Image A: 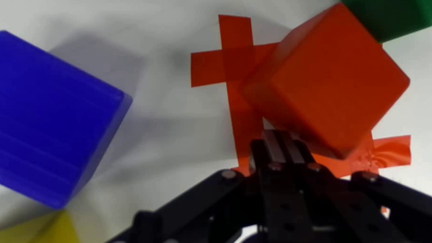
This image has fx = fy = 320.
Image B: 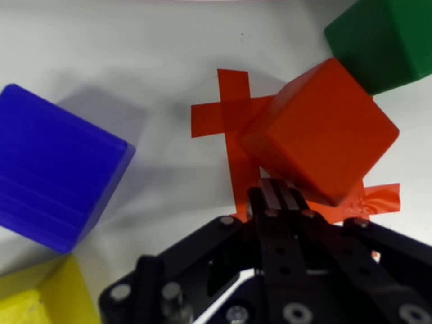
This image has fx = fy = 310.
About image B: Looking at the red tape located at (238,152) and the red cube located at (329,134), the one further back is the red tape.
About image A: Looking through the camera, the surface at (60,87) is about 4.6 inches away.
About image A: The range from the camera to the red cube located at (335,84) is 5.2 inches.
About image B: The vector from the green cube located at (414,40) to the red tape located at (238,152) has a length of 4.0 inches.
